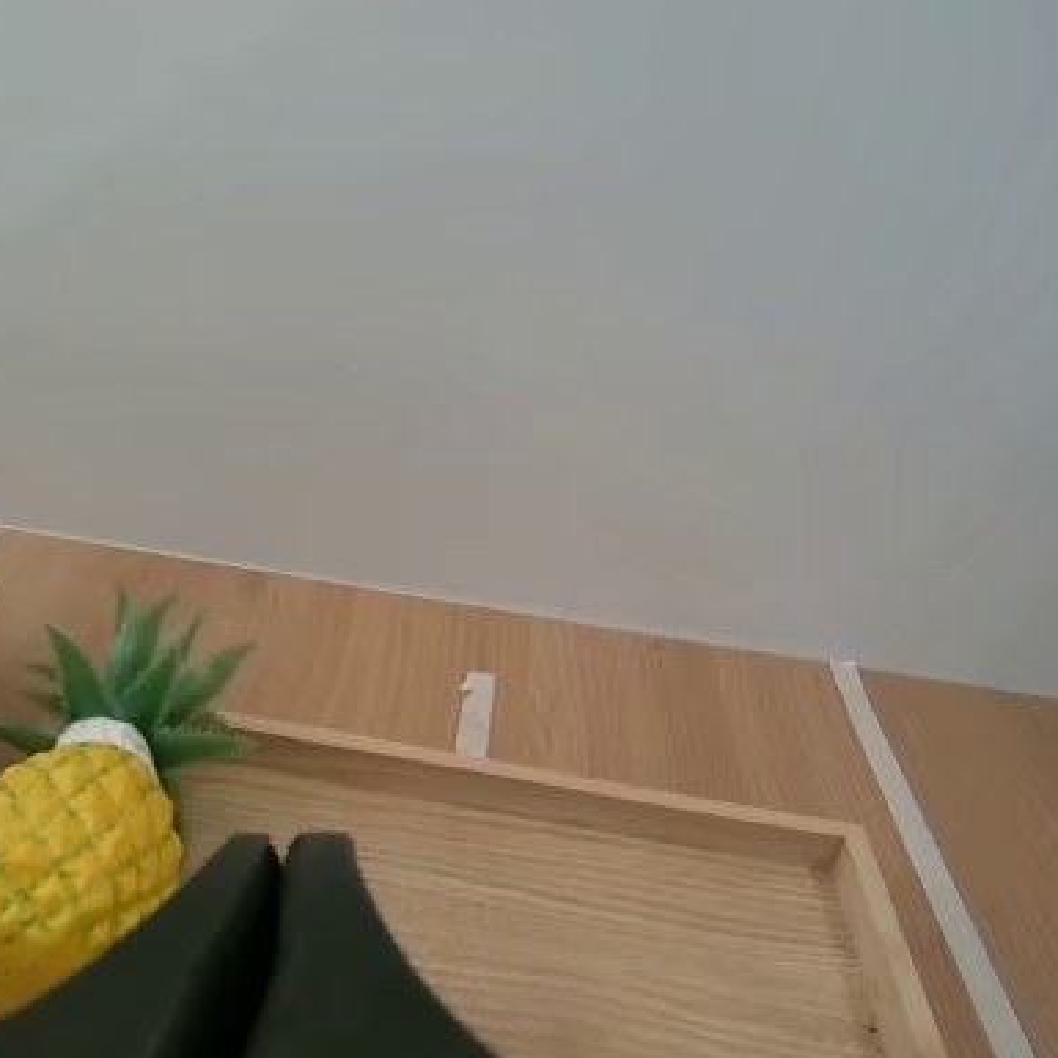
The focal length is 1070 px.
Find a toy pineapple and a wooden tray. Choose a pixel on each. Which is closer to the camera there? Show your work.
Toy pineapple: at (61, 856), depth ≈ 24.0 cm
Wooden tray: at (691, 965), depth ≈ 30.7 cm
Depths: 24.0 < 30.7
Closer: toy pineapple
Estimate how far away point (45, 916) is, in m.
0.234
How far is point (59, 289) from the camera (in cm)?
45.9
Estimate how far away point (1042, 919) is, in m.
0.353
